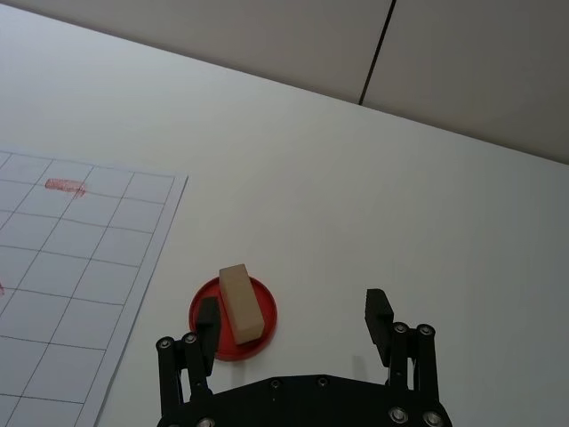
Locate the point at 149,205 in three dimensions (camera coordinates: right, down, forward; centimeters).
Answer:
(-12.0, -0.8, 31.7)

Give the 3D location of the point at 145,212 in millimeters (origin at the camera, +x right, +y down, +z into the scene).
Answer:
(-122, -2, 312)

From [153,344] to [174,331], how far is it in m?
0.016

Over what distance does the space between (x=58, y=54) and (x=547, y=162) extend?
61.6cm

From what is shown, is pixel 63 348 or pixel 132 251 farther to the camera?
pixel 132 251

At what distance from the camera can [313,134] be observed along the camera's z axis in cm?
40.2

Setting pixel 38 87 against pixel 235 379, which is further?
pixel 38 87

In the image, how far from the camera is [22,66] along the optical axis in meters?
0.408

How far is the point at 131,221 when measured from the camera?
0.996ft

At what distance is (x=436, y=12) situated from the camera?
0.352 m

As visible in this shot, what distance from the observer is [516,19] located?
337 millimetres

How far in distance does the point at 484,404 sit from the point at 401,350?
0.548ft

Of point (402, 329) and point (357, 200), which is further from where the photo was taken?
point (357, 200)

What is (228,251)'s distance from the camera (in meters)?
0.300

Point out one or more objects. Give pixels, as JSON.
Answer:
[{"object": "round red ink pad dish", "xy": [269, 317]}]

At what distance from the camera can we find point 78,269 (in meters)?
0.270

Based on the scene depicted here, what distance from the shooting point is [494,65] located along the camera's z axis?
14.71 inches

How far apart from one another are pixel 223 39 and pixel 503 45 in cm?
31.7
